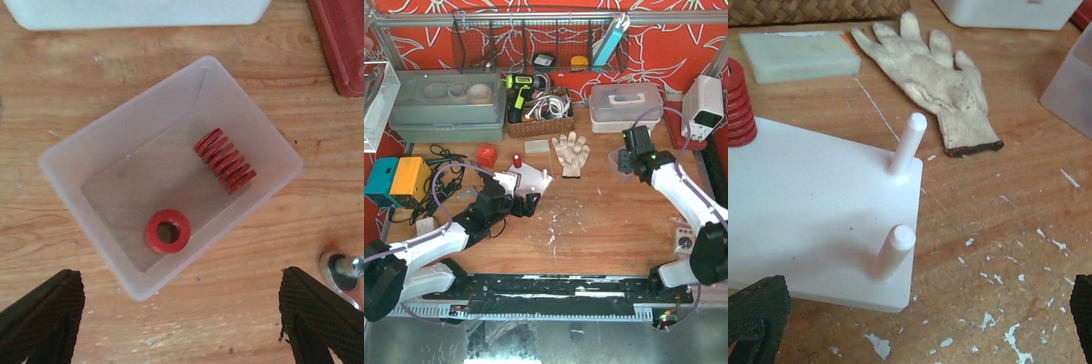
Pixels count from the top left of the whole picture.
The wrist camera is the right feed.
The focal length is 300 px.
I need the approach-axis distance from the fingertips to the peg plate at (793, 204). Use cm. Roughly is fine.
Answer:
That'd be 10 centimeters.
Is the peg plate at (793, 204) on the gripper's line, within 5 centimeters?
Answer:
No.
